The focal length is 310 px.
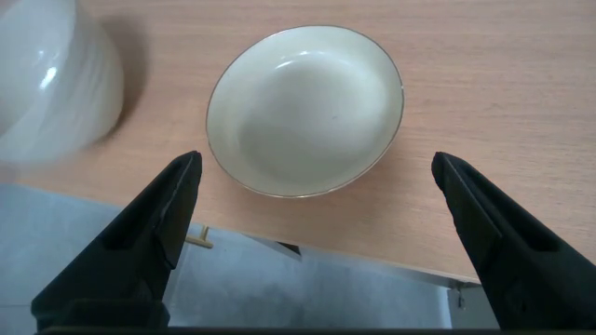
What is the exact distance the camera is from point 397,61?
205mm

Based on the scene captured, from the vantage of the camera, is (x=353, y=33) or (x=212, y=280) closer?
(x=353, y=33)

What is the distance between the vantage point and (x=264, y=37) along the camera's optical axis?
24.1cm

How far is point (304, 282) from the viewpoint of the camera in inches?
36.38

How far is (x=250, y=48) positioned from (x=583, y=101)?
0.21 m

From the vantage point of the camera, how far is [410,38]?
0.692 feet

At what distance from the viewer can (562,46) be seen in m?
0.18

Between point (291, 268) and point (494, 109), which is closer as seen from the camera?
point (494, 109)

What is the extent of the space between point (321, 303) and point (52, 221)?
707mm

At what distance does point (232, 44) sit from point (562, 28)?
0.23 meters

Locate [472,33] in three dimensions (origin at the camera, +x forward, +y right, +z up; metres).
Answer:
(0.202, 0.120, 0.089)

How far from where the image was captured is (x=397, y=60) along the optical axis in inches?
8.09

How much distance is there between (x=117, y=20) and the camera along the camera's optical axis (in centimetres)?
29.0

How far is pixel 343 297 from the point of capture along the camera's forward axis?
2.917 feet

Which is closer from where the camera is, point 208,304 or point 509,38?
point 509,38

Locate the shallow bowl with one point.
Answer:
(303, 112)

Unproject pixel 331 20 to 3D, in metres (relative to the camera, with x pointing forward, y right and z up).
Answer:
(0.234, 0.028, 0.113)

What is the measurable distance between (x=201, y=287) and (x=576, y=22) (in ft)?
3.47
